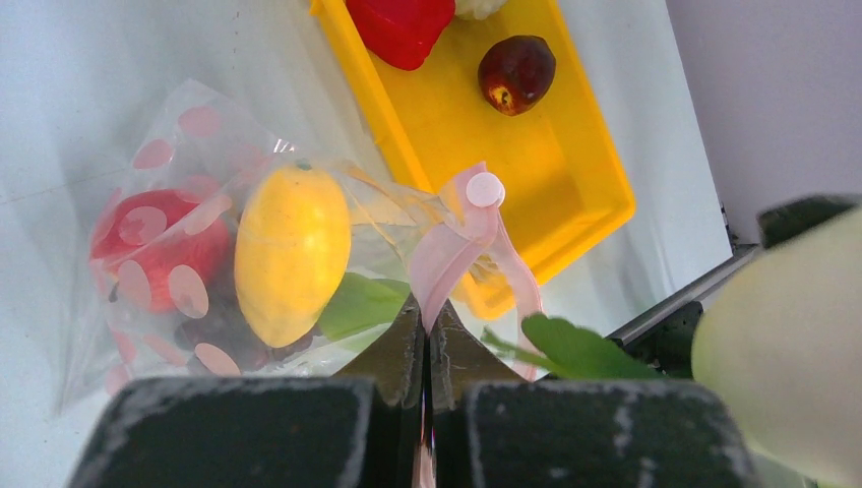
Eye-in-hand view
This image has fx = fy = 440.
The camera defines the axes x right, y down, z forward. What's the position of the red pepper relative to it in meters?
Answer:
(-0.028, -0.188, 0.374)
Using the camera axes x right, y down, z forward, what are the x, y, z coordinates of the dark red apple in meters?
Answer:
(0.080, -0.168, 0.424)
